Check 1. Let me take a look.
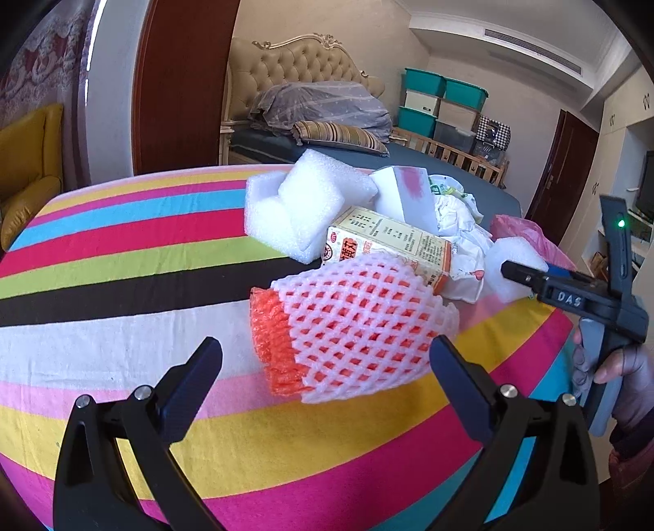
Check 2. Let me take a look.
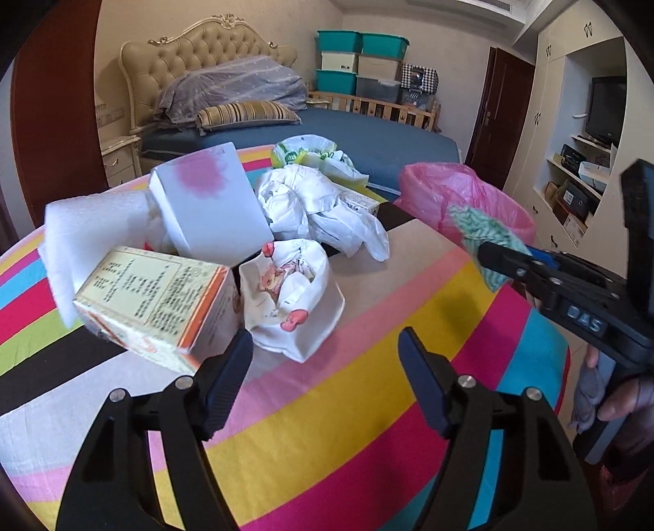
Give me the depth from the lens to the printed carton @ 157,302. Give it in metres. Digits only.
0.1

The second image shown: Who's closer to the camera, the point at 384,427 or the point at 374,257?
point at 384,427

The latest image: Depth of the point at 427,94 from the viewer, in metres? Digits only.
2.3

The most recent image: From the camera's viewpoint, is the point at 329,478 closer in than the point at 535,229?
yes

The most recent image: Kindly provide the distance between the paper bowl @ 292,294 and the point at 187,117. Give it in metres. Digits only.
1.6

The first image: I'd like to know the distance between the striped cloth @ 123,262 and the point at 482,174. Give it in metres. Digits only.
3.5

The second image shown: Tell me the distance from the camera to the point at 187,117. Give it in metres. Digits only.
1.2

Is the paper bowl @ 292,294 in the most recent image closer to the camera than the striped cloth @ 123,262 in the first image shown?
yes

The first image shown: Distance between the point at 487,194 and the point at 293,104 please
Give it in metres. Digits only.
1.4

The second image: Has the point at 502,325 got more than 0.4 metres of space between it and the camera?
no

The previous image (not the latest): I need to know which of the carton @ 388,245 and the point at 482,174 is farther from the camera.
point at 482,174

